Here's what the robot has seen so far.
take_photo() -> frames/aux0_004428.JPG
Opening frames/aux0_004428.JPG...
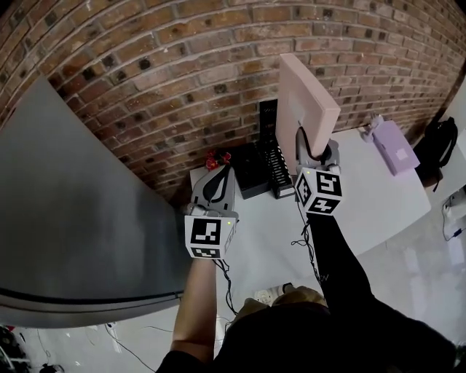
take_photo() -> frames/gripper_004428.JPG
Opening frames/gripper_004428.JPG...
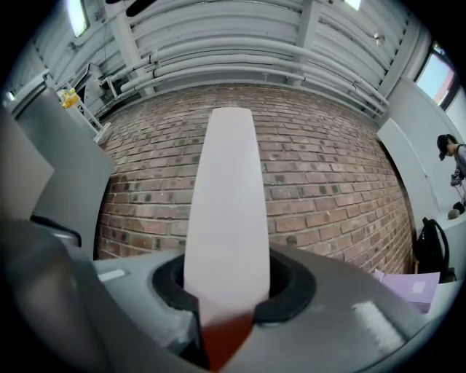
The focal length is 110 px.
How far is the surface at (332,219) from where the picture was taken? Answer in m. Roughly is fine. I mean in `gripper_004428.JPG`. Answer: 0.35
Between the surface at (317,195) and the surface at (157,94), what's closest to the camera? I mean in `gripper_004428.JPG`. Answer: surface at (317,195)
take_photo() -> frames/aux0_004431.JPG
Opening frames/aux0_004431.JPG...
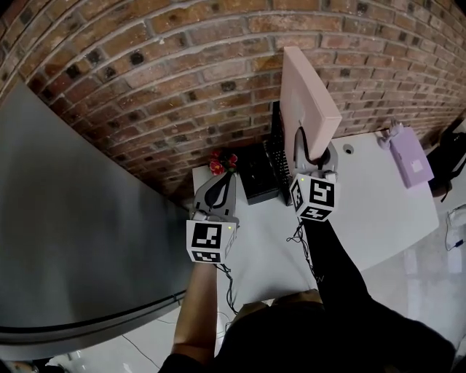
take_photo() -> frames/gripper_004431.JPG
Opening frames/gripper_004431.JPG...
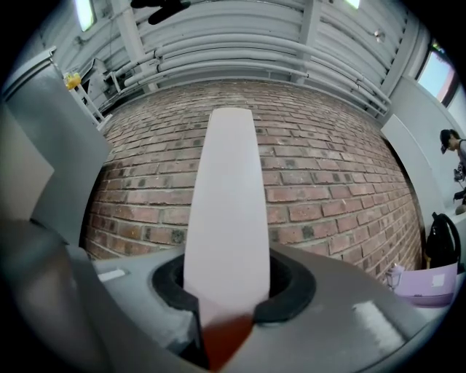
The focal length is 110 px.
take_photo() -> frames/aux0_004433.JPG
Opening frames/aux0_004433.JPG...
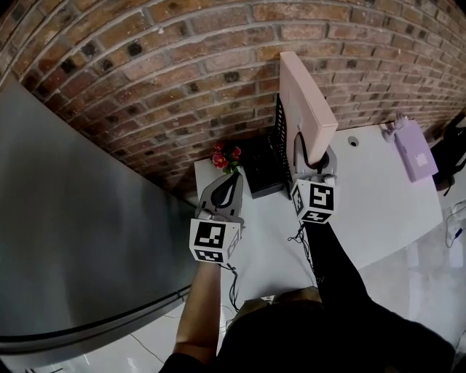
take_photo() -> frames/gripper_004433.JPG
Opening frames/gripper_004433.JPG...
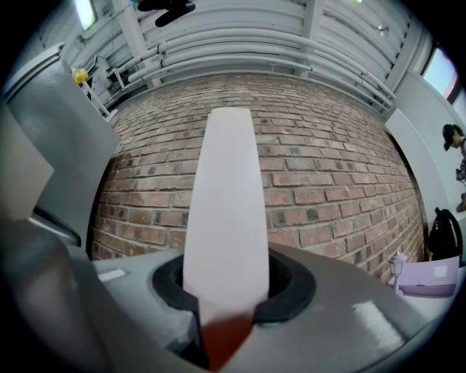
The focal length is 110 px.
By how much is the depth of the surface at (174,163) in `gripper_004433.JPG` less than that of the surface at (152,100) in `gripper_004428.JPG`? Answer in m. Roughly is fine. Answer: 0.49
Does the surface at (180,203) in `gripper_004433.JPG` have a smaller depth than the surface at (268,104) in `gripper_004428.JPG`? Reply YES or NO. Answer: YES
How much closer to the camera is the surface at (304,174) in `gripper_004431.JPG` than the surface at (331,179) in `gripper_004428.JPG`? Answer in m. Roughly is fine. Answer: 0.08
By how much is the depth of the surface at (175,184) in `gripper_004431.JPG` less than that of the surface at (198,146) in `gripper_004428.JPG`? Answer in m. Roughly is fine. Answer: 0.17
